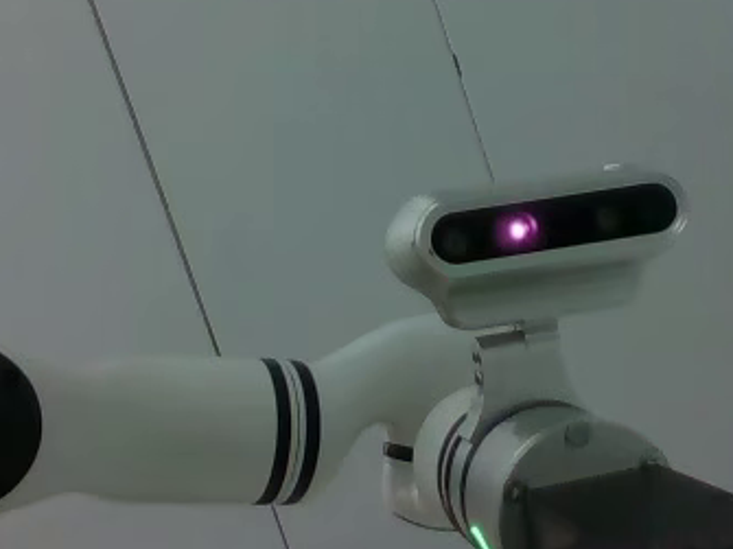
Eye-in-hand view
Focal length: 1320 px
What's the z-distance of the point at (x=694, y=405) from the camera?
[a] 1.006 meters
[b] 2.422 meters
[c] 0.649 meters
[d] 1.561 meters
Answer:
d
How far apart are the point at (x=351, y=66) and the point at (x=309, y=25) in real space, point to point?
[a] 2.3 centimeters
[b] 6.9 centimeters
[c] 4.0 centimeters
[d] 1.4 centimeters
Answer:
b
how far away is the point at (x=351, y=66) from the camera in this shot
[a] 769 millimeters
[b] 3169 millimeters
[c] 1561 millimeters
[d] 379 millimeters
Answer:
c
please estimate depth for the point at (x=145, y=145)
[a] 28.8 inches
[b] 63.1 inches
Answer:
b
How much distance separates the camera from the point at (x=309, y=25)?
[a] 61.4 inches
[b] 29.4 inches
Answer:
a
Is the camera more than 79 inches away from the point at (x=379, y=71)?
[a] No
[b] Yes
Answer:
a
